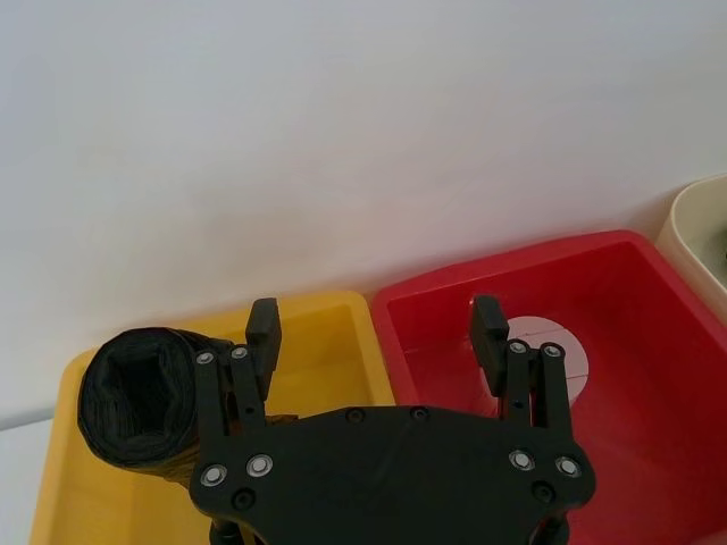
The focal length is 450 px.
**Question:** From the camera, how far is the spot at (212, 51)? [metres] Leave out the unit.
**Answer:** 0.160

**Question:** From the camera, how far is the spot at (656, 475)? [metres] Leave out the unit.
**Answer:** 0.261

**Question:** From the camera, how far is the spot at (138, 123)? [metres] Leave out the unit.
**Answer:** 0.168

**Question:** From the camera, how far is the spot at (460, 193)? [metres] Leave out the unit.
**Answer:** 0.251

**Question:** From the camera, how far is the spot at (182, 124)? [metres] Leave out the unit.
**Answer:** 0.174

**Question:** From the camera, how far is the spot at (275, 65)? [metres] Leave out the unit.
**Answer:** 0.170

